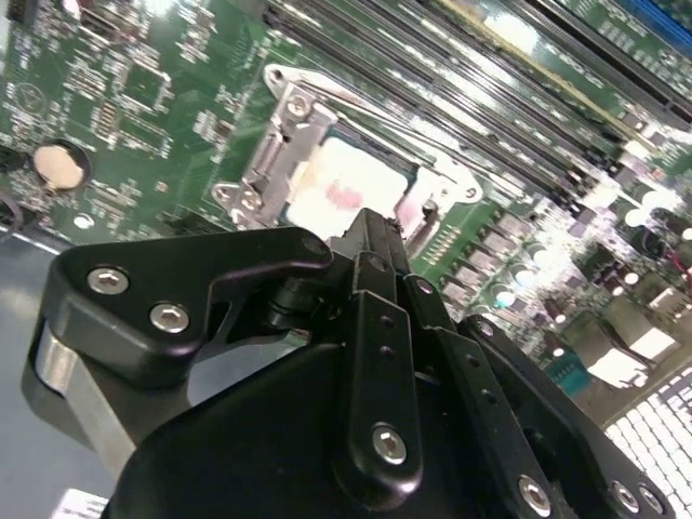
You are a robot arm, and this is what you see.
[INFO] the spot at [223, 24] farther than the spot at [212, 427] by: 0.100 metres
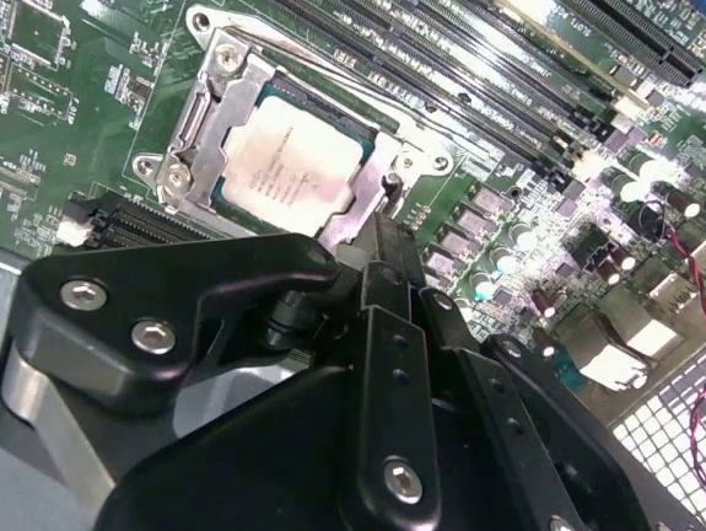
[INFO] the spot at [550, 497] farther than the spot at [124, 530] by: 0.021 metres
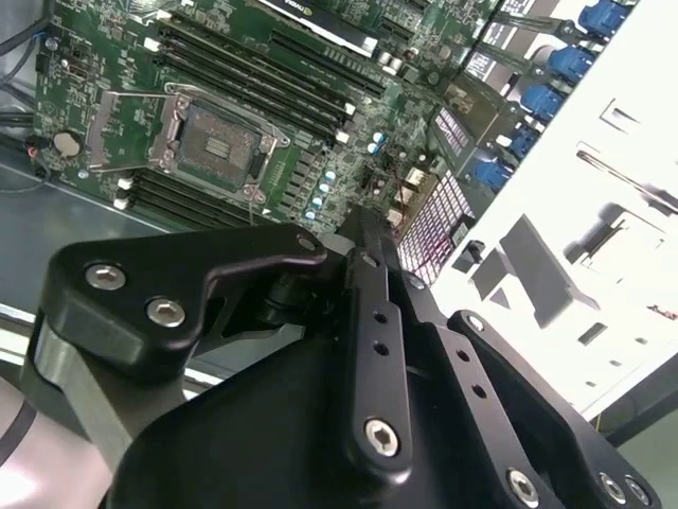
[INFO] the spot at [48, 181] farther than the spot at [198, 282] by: 0.277 metres
